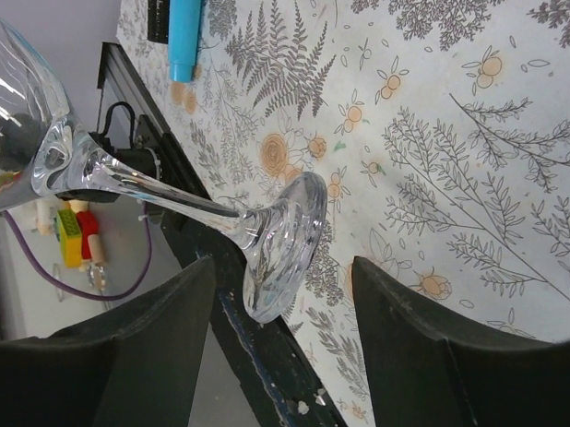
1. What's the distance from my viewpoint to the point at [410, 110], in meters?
0.234
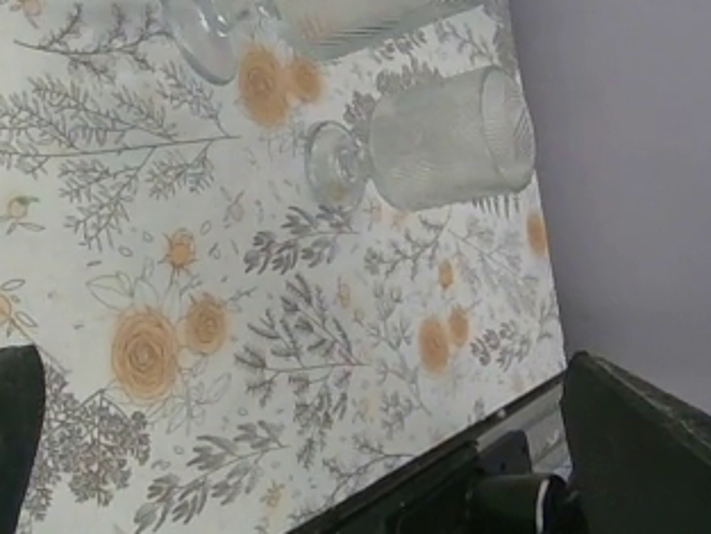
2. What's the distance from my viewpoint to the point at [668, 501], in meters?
0.108
